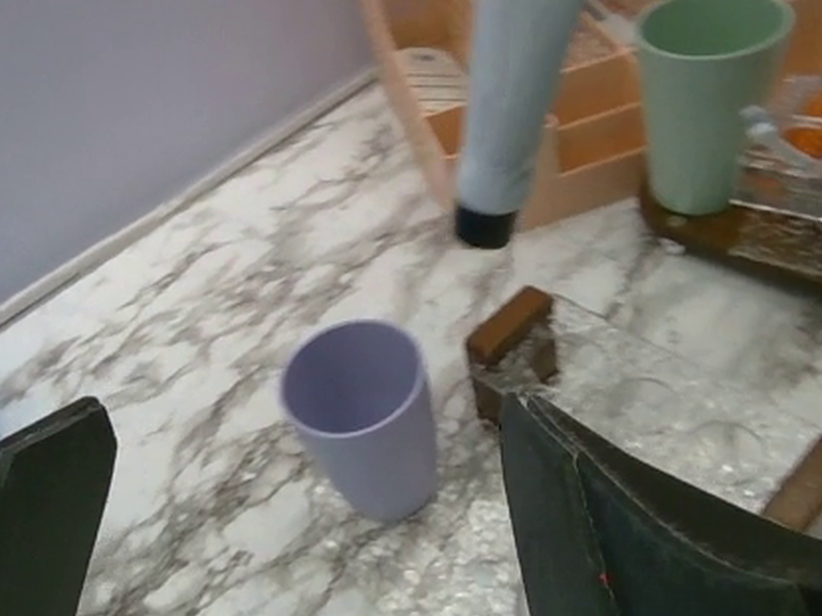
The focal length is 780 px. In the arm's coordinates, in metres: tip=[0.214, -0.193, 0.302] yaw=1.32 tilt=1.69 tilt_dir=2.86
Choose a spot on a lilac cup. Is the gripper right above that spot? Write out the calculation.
Lilac cup: pixel (355, 383)
Where the gripper would land: below the picture
Offset right in the picture ~ -0.037 m
Offset up in the picture ~ 0.203 m
Picture right, in the arm's axes = (cos(yaw), sin(yaw)) = (cos(1.32), sin(1.32)) = (0.248, 0.969)
Picture up, in the arm's axes = (-sin(yaw), cos(yaw)) = (-0.969, 0.248)
Move = offset right * picture right + offset up * picture up = -0.037 * (0.248, 0.969) + 0.203 * (-0.969, 0.248) = (-0.206, 0.014) m
Goal = tip + move = (0.214, -0.193) + (-0.206, 0.014) = (0.008, -0.179) m
Distance to move = sqrt((-0.206)**2 + 0.014**2) = 0.206 m
Lined up (within 0.02 m)? 0.206 >= 0.02, so no
